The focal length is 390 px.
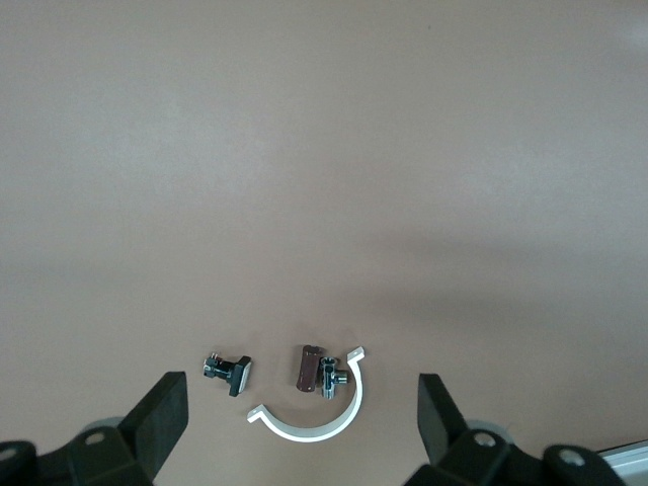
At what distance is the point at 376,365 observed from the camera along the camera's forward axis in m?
0.59

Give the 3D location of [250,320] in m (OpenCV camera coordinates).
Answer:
(-0.112, 0.107, 0.576)

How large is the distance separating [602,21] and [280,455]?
0.77m

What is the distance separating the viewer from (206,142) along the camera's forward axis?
21.18 inches

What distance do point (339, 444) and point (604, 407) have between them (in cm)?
41.9

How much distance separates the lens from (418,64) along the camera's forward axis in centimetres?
53.0

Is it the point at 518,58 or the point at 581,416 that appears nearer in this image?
the point at 518,58

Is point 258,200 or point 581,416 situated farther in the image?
point 581,416

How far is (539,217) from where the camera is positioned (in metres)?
0.56

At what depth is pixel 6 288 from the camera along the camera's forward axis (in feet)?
1.84

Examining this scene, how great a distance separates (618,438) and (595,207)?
372 millimetres

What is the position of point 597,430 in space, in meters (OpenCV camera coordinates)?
(0.427, 0.289, 0.613)

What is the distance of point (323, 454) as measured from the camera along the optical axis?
60.7 cm

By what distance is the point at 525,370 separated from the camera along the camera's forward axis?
596mm

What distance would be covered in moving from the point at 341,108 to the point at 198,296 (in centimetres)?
33.4

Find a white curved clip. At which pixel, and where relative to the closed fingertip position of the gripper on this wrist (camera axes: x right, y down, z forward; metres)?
(320,434), offset (0.000, 0.217, 0.418)

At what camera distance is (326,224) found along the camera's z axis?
55.8 centimetres

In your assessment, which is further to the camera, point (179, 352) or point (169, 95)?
point (179, 352)
